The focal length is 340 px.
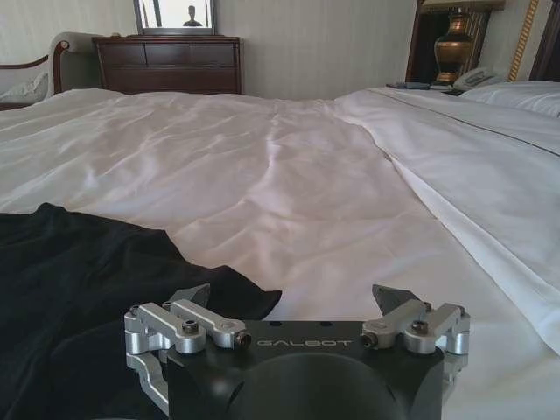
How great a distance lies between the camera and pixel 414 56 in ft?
10.020

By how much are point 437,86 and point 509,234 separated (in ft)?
6.262

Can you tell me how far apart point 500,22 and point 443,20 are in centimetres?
110.7

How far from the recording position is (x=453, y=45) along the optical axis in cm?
194.1

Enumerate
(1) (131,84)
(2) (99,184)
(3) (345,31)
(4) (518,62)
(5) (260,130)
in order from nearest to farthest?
(2) (99,184)
(5) (260,130)
(4) (518,62)
(1) (131,84)
(3) (345,31)

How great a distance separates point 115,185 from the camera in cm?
52.1

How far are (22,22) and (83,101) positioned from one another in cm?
264.0

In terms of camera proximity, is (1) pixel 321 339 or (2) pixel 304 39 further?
(2) pixel 304 39

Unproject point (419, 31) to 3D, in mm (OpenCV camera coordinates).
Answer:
(1259, -1594, 2968)

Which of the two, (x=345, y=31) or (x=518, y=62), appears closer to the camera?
(x=518, y=62)

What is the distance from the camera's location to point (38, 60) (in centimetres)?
307.2

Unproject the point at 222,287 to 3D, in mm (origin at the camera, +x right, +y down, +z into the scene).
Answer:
(-45, 63, 288)

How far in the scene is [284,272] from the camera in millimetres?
331

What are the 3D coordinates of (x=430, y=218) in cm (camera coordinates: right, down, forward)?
(19.4, 0.7, 42.8)

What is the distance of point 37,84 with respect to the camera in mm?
2595

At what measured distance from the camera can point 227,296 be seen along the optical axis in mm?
284

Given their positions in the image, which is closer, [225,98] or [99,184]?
[99,184]

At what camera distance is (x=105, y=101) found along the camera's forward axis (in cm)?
125.1

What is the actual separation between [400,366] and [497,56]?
2395 mm

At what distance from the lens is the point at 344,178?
0.541m

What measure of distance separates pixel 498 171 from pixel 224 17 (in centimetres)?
315.2

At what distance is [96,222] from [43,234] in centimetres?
5.7

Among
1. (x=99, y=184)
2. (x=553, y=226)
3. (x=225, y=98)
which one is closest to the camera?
(x=553, y=226)
